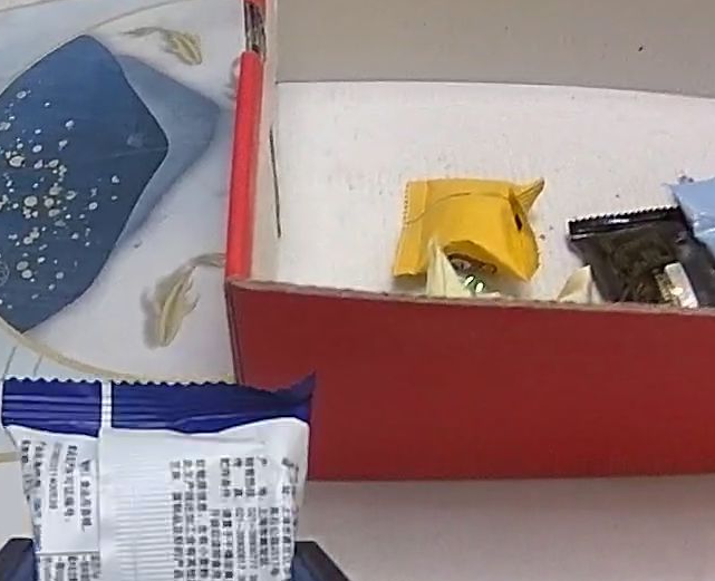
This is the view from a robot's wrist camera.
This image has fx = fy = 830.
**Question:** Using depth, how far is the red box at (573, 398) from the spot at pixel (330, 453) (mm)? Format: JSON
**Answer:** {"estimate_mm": 78}

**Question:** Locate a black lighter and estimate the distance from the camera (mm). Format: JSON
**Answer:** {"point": null, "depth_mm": null}

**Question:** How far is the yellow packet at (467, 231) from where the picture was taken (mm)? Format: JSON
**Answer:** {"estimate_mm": 306}

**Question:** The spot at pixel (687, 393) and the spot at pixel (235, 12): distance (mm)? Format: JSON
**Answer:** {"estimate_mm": 312}

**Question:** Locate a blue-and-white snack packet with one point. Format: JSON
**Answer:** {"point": [161, 499]}

